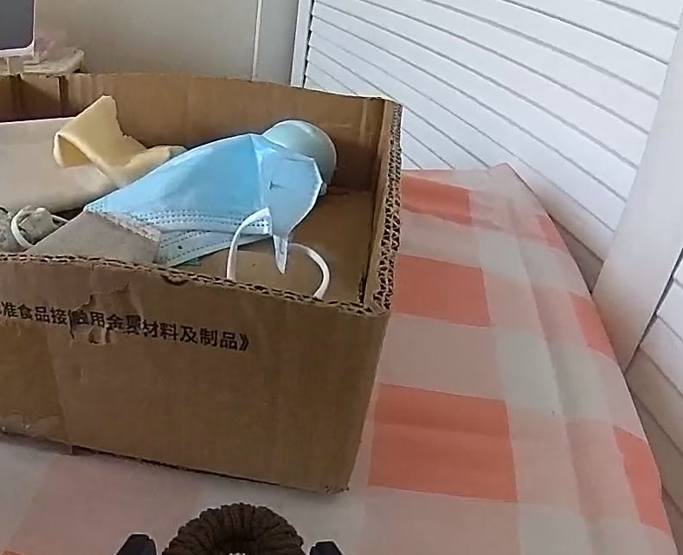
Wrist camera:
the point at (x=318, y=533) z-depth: 8 in
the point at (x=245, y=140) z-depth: 13 in
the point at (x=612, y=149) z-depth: 17 in
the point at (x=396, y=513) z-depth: 8 in
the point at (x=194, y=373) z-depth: 7 in
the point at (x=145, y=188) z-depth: 12 in
